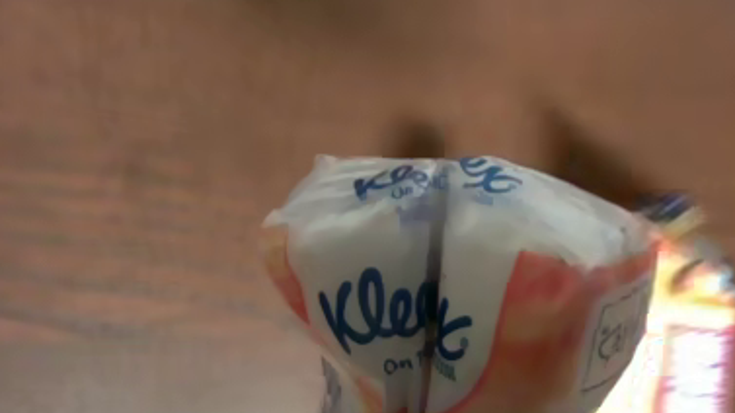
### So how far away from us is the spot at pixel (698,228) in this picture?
35.6 centimetres

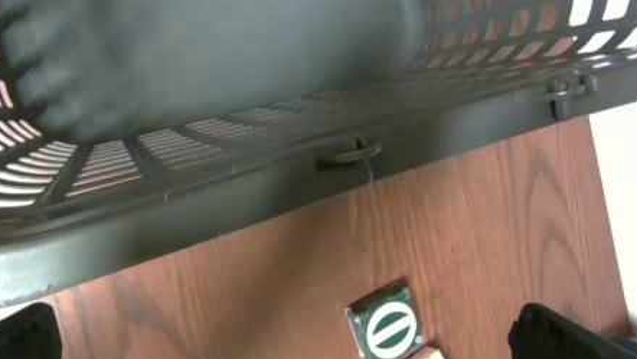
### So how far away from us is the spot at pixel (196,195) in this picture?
13.7 centimetres

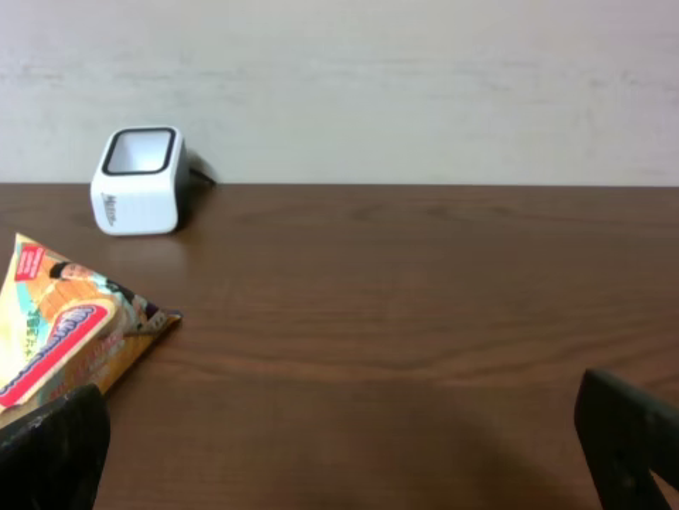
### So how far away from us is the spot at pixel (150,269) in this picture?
44.1 centimetres

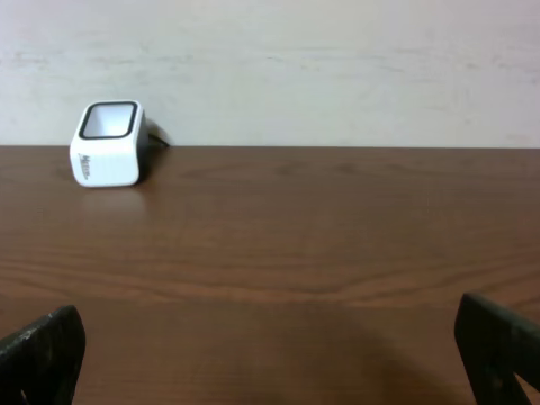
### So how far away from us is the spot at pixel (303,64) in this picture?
53.5 centimetres

